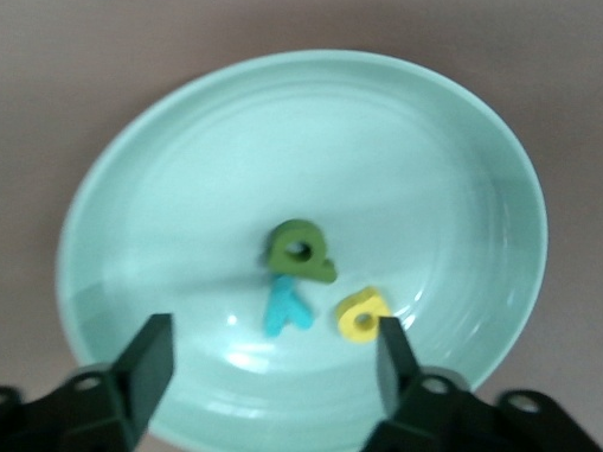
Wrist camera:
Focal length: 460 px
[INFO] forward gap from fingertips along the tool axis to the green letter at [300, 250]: 4.3 cm
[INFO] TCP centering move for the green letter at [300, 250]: right: 0.7 cm; up: 1.8 cm
